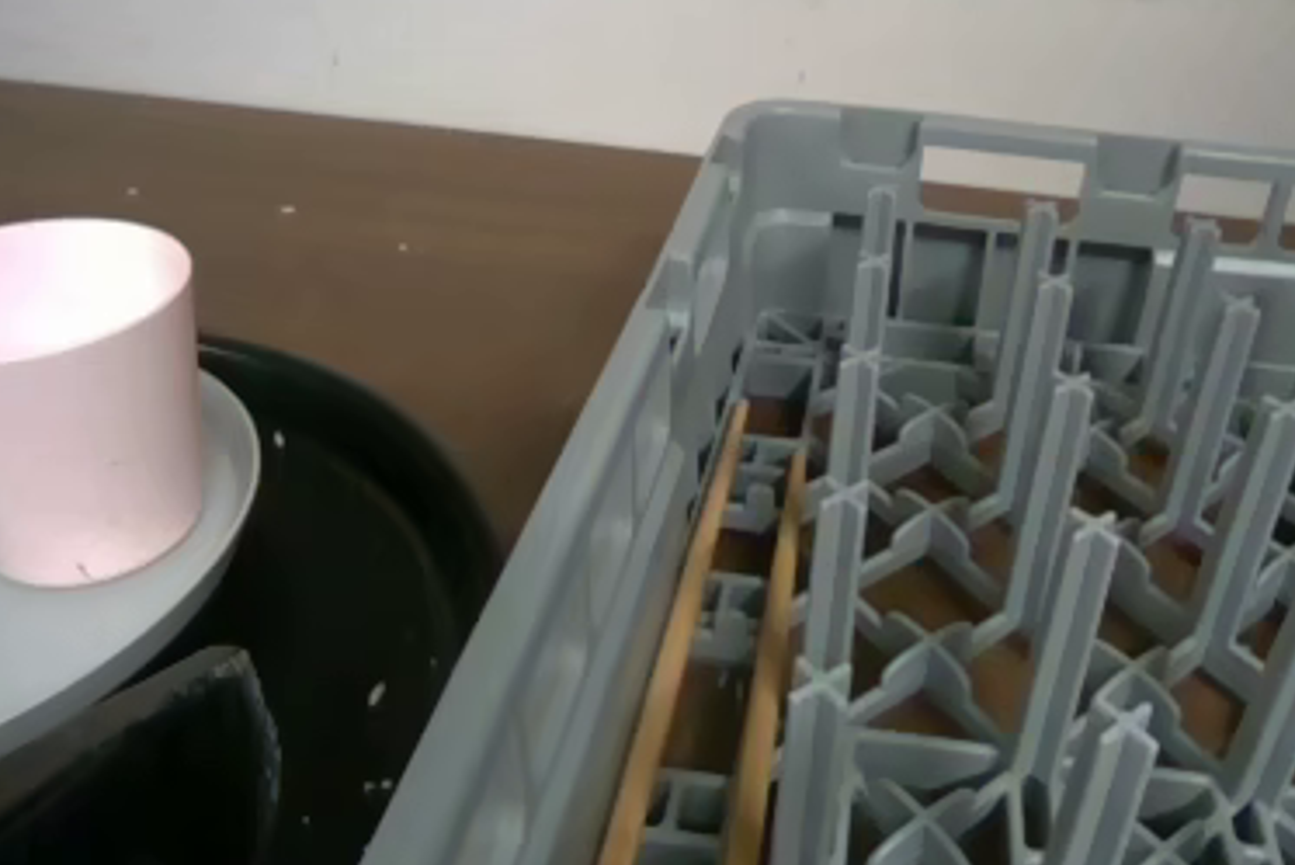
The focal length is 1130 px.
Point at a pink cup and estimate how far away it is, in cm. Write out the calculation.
Pixel: (22, 324)
Opposite edges: (13, 226), (36, 586)
Size in the image = √((36 - 13)² + (586 - 226)²) = 361 px
Real size ≈ 10.1 cm
Depth = focal length × real size / size in the image = 1130 × 10.1 / 361 = 31.6 cm
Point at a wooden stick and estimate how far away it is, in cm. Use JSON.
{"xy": [623, 838], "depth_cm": 24.6}
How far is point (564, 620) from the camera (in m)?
0.22
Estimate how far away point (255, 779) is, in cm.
9.4
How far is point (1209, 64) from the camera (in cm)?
57.5
